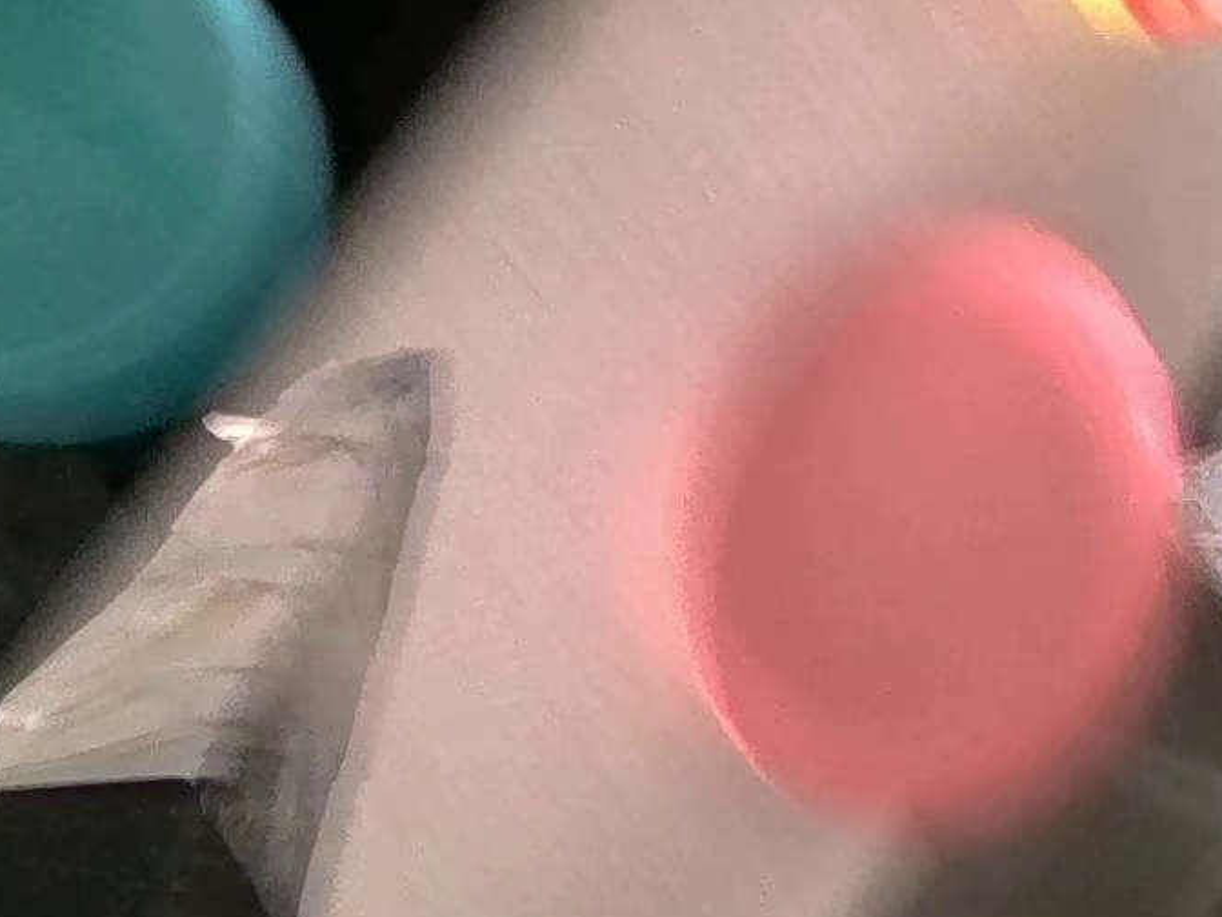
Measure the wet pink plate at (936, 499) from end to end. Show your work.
Actual span: about 21.4 cm
Edge pixels: (894, 821), (973, 218)
Span in the image = sqrt((973 - 894)^2 + (821 - 218)^2) = 608 px
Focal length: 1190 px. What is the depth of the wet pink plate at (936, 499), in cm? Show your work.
Depth = focal length * actual span / span in the image = 1190 * 21.4 / 608 = 41.9 cm
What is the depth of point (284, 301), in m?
0.294
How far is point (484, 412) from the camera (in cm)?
33.8
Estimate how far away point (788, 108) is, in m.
0.372
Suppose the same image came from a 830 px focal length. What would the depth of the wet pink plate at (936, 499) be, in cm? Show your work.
Depth = focal length * actual span / span in the image = 830 * 21.4 / 608 = 29.2 cm
